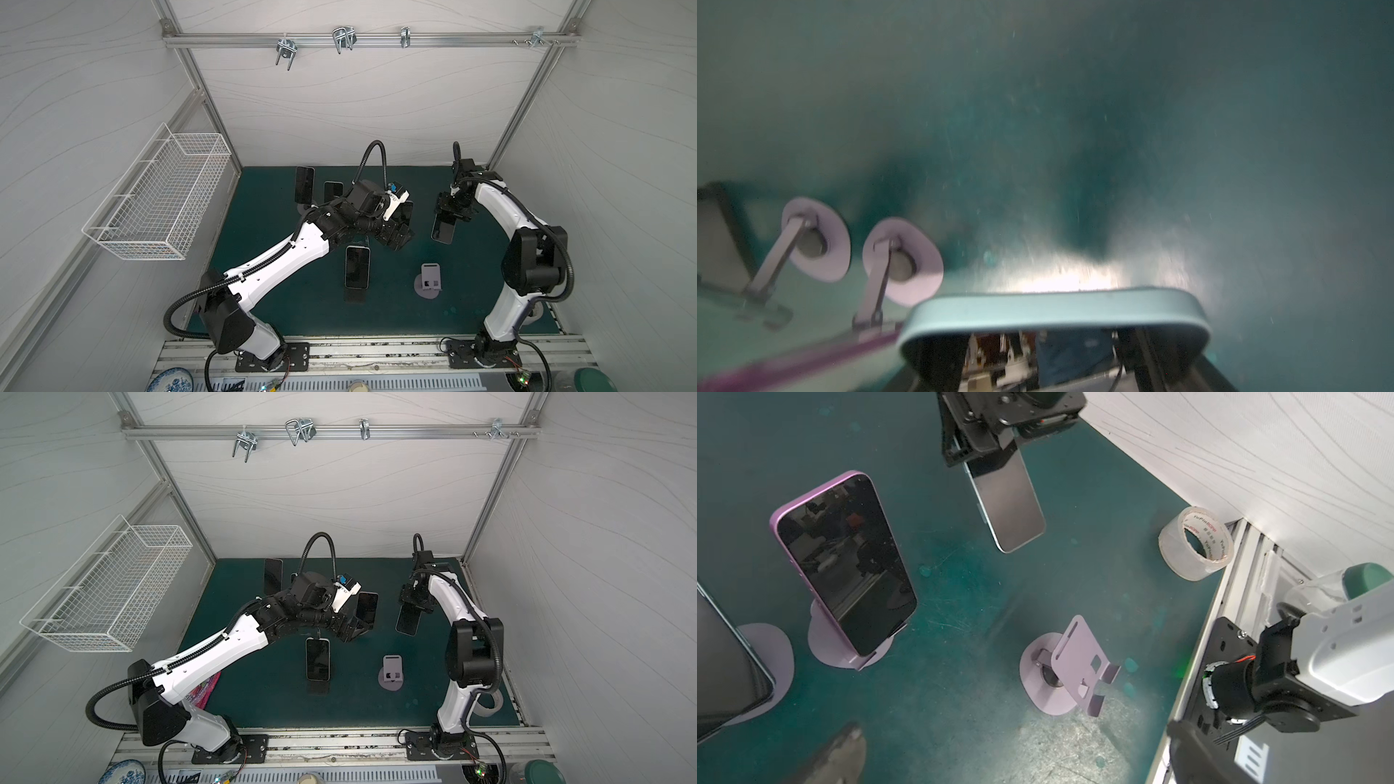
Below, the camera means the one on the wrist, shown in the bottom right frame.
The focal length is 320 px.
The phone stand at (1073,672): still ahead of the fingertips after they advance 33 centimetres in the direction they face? no
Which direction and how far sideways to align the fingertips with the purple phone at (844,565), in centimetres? left: 12.5 centimetres
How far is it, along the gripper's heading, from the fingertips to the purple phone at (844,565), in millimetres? about 150 millimetres
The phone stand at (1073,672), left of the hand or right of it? right
